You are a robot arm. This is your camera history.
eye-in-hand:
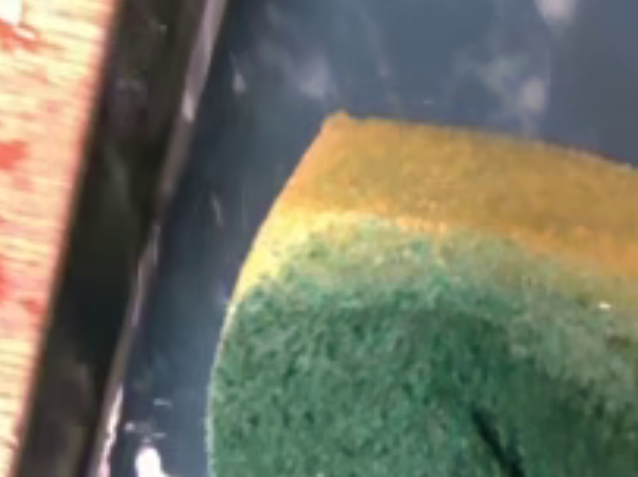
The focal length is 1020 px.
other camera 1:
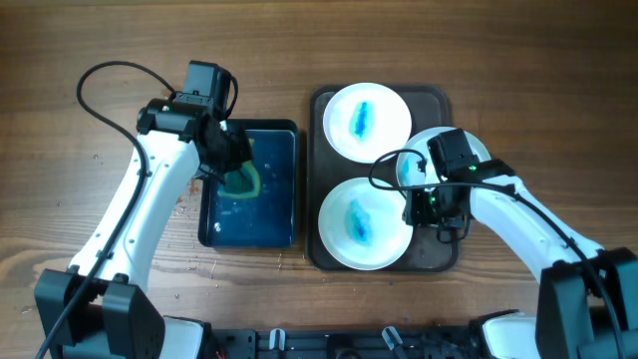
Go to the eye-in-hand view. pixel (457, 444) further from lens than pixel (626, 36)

No.

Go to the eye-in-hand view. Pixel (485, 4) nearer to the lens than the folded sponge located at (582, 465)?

No.

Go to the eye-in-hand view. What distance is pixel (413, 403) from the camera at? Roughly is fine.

Pixel (413, 403) sits about 7cm away.

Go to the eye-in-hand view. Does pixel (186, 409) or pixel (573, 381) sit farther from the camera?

Pixel (186, 409) is the more distant one.

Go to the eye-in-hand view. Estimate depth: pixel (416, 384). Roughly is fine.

Its depth is about 7cm.

